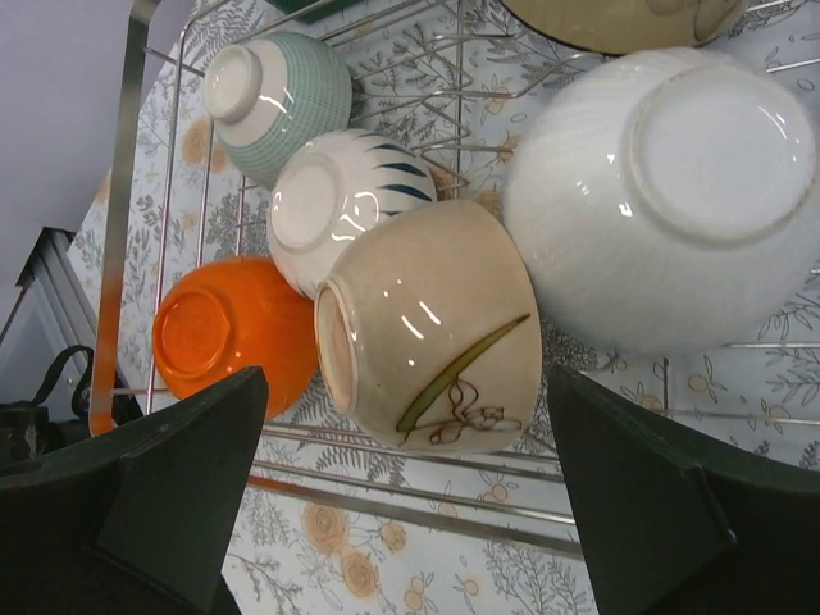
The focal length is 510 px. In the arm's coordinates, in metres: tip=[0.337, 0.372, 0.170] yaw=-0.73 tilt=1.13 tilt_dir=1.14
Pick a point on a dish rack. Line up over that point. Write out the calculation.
Dish rack: at (542, 524)
Spot straight below the gripper: (459, 381)
Gap right in the image: about -0.010 m, ignoring height (the point only appears right of the landing spot because of the viewpoint)
Gap up in the image: about -0.074 m
Image right, in the arm's axes = (cos(yaw), sin(yaw)) = (cos(-0.73), sin(-0.73)) = (0.745, -0.667)
Image up, in the arm's axes = (-sin(yaw), cos(yaw)) = (0.667, 0.745)
Move = gap right * image right + gap up * image up = -0.010 * (0.745, -0.667) + (-0.074) * (0.667, 0.745) = (-0.057, -0.048) m
New position = tip + move = (0.337, 0.372) + (-0.057, -0.048) = (0.280, 0.324) m
Length of the move = sqrt((-0.057)^2 + (-0.048)^2) = 0.075 m
Lined up already (within 0.02 m)? 0.075 >= 0.02, so no
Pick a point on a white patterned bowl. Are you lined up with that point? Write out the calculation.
White patterned bowl: at (277, 90)
Spot straight below the gripper: (459, 381)
Gap right in the image: about -0.141 m
Gap up in the image: about 0.183 m
Image right, in the arm's axes = (cos(yaw), sin(yaw)) = (cos(-0.73), sin(-0.73)) = (0.745, -0.667)
Image up, in the arm's axes = (-sin(yaw), cos(yaw)) = (0.667, 0.745)
Move = gap right * image right + gap up * image up = -0.141 * (0.745, -0.667) + 0.183 * (0.667, 0.745) = (0.017, 0.230) m
New position = tip + move = (0.337, 0.372) + (0.017, 0.230) = (0.354, 0.602) m
Length of the move = sqrt(0.017^2 + 0.230^2) = 0.231 m
Lined up (within 0.02 m)? 0.231 >= 0.02, so no
